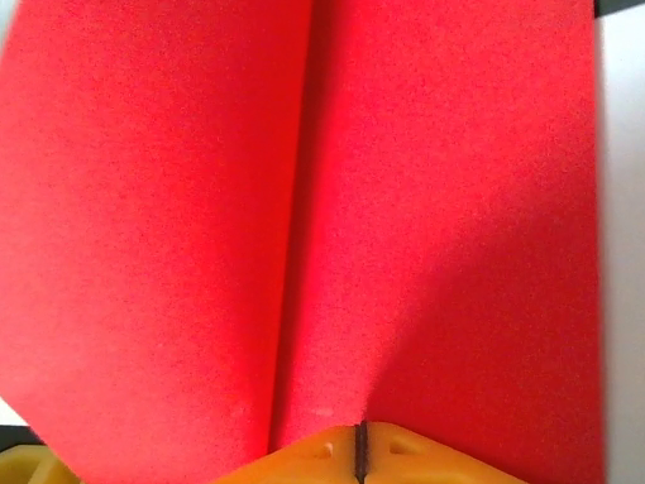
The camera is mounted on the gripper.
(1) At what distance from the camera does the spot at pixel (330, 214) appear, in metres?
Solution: 0.087 metres.
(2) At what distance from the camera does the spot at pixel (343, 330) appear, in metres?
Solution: Looks like 0.089 metres.
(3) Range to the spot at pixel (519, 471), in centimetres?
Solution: The camera is 7.0 centimetres from the spot at pixel (519, 471).
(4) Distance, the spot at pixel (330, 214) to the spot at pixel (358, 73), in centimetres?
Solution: 2.3 centimetres or so.
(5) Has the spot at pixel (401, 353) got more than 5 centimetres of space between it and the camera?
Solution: Yes
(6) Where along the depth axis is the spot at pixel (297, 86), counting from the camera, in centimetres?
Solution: Roughly 8.7 centimetres.
